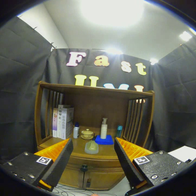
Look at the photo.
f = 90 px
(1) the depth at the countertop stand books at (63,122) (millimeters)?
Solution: 510
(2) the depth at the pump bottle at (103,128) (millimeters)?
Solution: 598
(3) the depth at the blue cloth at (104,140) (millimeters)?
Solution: 549
